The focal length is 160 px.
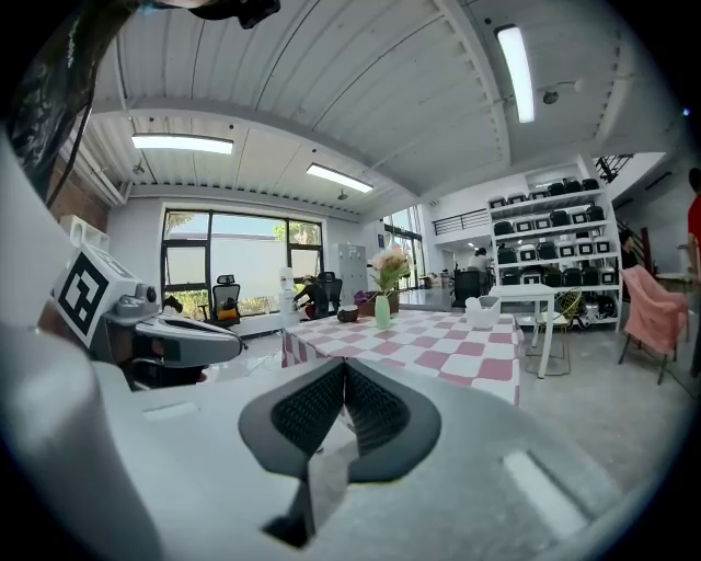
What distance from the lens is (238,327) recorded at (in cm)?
272.0

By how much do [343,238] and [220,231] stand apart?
9.679 feet

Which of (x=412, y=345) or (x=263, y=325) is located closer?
(x=412, y=345)

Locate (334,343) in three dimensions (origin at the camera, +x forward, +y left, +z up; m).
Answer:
(0.497, 0.038, -0.210)

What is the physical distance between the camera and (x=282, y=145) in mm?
1843

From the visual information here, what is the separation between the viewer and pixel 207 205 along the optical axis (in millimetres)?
2473

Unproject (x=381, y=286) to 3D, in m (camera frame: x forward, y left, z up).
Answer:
(0.599, -0.128, -0.036)

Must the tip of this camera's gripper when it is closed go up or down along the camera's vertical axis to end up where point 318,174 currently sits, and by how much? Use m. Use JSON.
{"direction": "up", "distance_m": 1.515}

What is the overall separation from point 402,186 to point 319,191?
170.7cm

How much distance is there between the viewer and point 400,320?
695mm

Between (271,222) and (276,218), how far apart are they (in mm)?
180

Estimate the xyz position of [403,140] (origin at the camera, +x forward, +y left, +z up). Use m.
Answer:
(1.921, -0.816, 1.957)

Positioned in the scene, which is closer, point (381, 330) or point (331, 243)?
point (381, 330)

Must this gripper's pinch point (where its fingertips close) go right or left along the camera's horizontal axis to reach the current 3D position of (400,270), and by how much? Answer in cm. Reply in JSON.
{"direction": "right", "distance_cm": 20.2}

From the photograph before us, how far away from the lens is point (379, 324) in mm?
605

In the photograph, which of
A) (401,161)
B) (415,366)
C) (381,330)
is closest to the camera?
(415,366)

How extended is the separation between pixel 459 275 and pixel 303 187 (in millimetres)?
3508

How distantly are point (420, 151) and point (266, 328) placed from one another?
4.181 meters

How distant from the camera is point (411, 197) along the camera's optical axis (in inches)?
138.24

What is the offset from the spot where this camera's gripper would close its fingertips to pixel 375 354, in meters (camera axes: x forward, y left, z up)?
(0.292, -0.079, -0.147)

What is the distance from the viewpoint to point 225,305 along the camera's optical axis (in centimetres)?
244.6

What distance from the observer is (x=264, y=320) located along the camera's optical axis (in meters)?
3.030

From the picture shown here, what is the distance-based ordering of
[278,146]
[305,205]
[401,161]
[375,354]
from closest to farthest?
[375,354]
[278,146]
[401,161]
[305,205]

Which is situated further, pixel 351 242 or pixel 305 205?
pixel 351 242

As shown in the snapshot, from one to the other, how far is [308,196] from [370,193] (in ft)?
4.634

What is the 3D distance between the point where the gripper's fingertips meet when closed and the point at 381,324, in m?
0.525

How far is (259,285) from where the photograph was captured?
3338 millimetres
